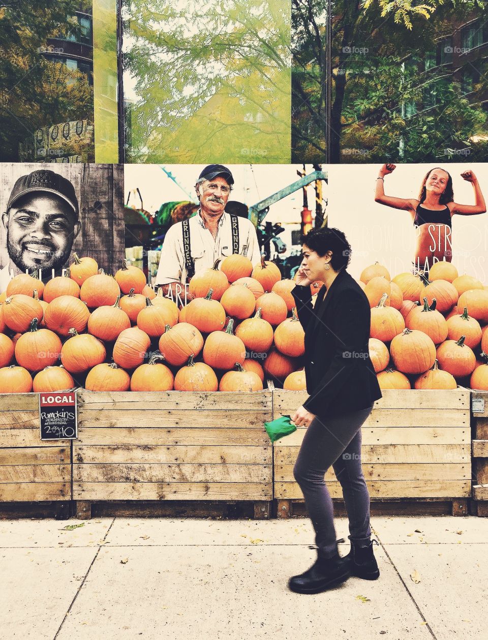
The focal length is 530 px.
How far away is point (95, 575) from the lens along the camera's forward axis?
3236 mm

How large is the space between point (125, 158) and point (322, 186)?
8.85ft

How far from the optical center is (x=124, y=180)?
280 inches

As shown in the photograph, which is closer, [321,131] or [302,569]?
[302,569]

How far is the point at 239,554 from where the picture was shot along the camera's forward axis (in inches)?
137

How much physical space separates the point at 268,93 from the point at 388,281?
380cm

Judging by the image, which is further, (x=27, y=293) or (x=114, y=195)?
(x=114, y=195)

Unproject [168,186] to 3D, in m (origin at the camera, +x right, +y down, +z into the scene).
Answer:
(-1.01, -1.79, 7.14)

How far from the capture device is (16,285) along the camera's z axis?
478 cm

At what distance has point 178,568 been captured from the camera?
332cm

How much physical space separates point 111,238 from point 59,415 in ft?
11.9

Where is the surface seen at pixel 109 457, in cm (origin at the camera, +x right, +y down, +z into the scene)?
(-102, 104, 404)

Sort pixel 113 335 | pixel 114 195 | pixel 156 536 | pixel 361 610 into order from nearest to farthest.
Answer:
pixel 361 610 → pixel 156 536 → pixel 113 335 → pixel 114 195

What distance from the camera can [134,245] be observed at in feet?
23.5

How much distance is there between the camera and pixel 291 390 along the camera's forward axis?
159 inches

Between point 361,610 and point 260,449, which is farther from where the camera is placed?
point 260,449

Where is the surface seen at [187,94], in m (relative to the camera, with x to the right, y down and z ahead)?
(-0.77, -3.09, 7.27)

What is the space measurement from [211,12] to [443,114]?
3.43 meters

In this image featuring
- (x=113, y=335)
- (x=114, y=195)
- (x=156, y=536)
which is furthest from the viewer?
(x=114, y=195)

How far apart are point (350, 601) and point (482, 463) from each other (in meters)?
1.75

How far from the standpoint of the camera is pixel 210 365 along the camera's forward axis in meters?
4.36

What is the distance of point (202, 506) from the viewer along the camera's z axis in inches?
161

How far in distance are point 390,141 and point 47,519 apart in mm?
6213
